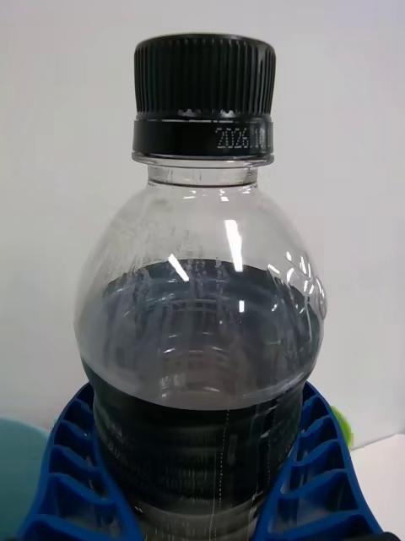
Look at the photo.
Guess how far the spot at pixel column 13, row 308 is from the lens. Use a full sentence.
The camera sees the spot at pixel column 13, row 308 at a depth of 305 millimeters.
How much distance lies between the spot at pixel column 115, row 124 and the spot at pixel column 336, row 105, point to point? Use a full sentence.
Going straight from the spot at pixel column 115, row 124 to the spot at pixel column 336, row 105 covers 295 millimeters.
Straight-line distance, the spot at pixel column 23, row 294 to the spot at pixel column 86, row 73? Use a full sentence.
The vector from the spot at pixel column 23, row 294 to the spot at pixel column 86, row 73 has a length of 204 millimeters.
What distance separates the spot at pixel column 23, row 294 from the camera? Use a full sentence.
The spot at pixel column 23, row 294 lies at roughly 306 millimeters from the camera.
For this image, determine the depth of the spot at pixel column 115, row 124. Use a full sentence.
Looking through the camera, the spot at pixel column 115, row 124 is about 305 millimeters away.
